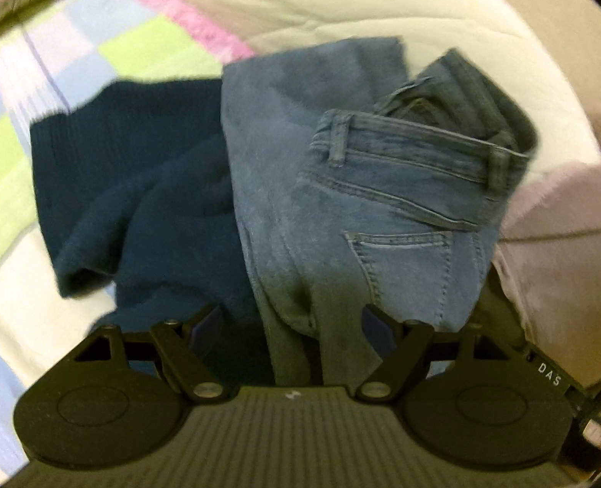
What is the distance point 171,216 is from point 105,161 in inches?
3.75

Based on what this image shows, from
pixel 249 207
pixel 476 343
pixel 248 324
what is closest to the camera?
pixel 476 343

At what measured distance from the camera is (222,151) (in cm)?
22.1

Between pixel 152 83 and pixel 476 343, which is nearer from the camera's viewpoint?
pixel 476 343

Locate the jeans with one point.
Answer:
(336, 194)

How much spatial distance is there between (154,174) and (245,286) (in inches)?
4.49

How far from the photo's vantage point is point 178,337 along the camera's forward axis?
8.8 cm

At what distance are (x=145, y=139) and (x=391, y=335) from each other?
24.2 centimetres

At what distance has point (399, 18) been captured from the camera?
22.3cm

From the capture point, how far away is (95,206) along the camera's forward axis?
0.606ft

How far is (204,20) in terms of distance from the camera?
0.291 m

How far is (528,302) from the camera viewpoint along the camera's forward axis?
29.6 centimetres

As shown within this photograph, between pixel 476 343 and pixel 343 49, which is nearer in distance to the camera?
pixel 476 343

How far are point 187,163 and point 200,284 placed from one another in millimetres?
98

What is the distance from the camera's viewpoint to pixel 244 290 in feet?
0.582

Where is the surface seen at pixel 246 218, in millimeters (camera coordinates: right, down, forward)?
(-37, -17, 197)

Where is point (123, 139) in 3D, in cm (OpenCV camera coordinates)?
(-15.9, -9.5, 21.5)

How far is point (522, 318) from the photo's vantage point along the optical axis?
12.48 inches
